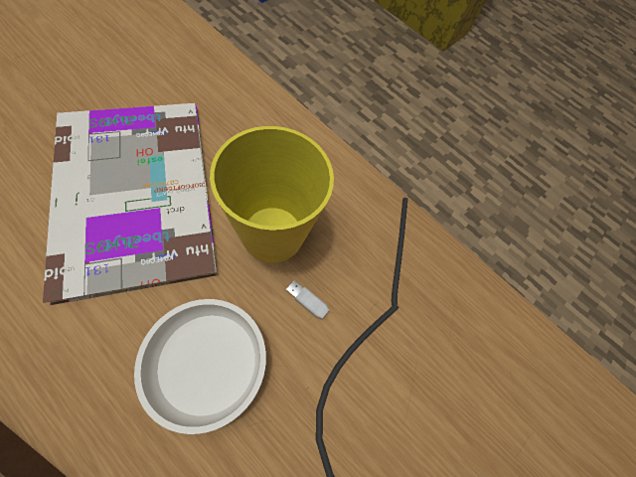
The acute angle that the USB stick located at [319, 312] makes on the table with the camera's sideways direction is 39°.
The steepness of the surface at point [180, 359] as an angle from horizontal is 0°.
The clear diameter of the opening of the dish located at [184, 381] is 90 mm.
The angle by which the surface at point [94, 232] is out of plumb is 90°.
